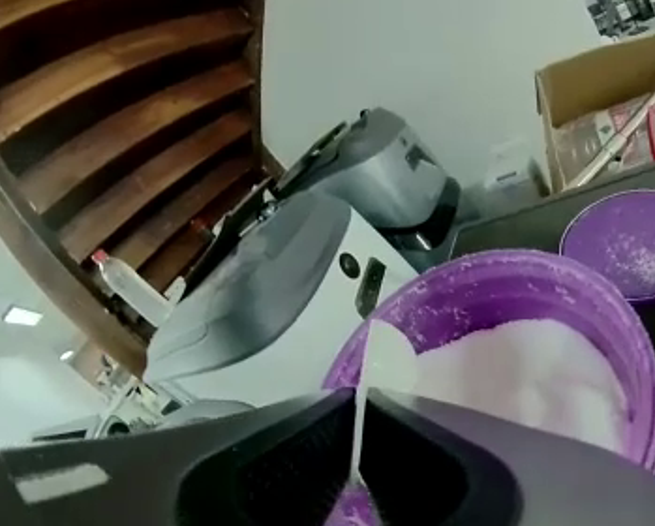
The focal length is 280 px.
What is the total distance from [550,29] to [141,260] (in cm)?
202.8

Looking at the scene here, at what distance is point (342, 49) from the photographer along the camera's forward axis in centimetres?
107.5

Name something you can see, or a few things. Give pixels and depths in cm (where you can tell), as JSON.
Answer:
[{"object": "powder", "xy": [537, 363], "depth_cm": 13.5}, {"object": "scoop", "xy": [365, 378]}]

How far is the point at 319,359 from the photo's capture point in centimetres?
42.7

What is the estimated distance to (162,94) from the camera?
1.017m

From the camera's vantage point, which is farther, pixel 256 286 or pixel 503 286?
pixel 256 286

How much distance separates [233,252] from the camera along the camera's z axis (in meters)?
0.506

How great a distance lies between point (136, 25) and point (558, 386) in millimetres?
1373

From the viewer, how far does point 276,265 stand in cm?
43.6

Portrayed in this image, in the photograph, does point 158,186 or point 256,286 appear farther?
point 158,186

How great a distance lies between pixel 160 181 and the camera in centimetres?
120.0

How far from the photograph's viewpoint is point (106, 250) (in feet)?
3.757

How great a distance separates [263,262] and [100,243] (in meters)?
1.019

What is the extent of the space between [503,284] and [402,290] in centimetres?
6.4

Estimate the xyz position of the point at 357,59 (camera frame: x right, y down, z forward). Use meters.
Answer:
(0.114, -0.903, 1.081)

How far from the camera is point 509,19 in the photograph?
2.345 feet

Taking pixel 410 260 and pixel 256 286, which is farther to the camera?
pixel 410 260

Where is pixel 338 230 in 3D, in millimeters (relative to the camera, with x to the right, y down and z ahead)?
(21, -64, 550)
